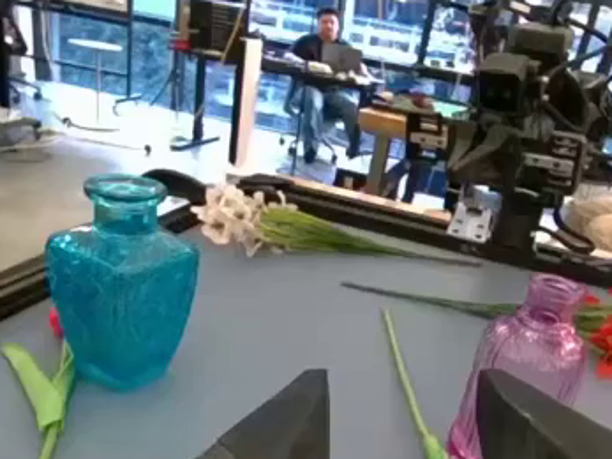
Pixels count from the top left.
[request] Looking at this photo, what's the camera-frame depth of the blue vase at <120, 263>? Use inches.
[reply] The blue vase at <120, 263> sits about 12.8 in away.
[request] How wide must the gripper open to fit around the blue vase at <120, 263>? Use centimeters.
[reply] 8.4 cm, roughly.
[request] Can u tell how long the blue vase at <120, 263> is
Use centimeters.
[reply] It measures roughly 13.4 cm.
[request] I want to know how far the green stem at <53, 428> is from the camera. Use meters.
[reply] It's 0.325 m away.
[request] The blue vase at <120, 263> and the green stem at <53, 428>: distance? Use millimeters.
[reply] Best guess: 102 mm.
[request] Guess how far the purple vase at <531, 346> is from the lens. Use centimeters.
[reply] The purple vase at <531, 346> sits about 29.9 cm away.
